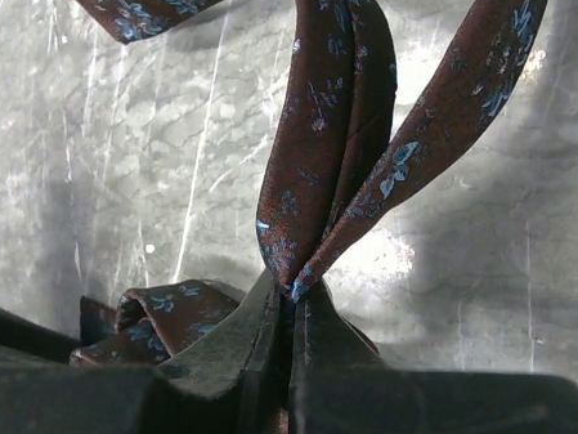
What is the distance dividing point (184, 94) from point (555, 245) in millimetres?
176

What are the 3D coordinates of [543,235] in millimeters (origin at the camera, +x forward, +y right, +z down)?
(145, 75, 5)

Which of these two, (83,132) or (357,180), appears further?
(83,132)

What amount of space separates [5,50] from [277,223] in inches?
13.51

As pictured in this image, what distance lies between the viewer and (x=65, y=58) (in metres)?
0.31

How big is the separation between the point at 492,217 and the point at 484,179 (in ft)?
0.04

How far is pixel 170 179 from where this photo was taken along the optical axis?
261mm

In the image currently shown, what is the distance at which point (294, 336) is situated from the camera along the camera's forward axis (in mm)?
93

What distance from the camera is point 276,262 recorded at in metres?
0.12

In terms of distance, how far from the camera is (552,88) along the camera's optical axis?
0.14 m

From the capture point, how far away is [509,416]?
32 mm

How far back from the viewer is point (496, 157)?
5.97 inches

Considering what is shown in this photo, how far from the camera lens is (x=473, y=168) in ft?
0.51

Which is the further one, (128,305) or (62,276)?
(62,276)

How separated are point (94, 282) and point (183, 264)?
9.8 cm

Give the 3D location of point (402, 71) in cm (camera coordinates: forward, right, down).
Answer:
(16.8, 3.8, -4.9)

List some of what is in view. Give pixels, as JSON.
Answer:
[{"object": "tie", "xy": [326, 116]}]

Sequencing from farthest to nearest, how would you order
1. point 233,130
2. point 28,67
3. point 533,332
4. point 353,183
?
point 28,67, point 233,130, point 533,332, point 353,183
